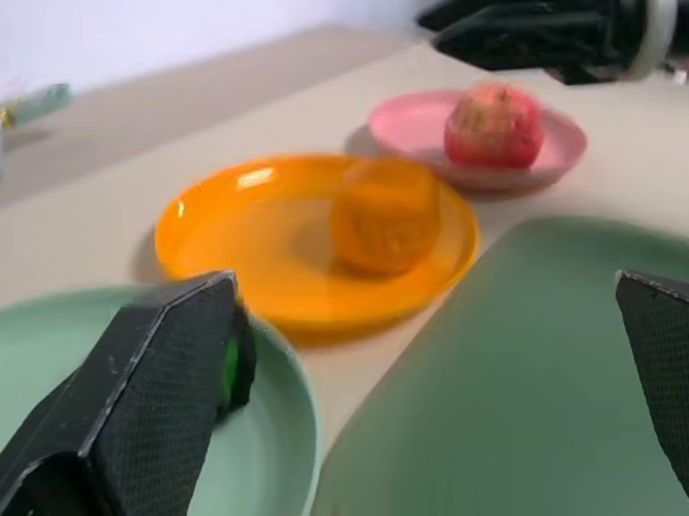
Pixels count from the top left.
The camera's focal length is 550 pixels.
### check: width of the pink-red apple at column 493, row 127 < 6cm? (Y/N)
N.

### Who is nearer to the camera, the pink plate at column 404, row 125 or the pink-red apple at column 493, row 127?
The pink-red apple is the nearer one.

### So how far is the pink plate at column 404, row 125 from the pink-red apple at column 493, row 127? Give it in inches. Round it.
Straight line: 5in.

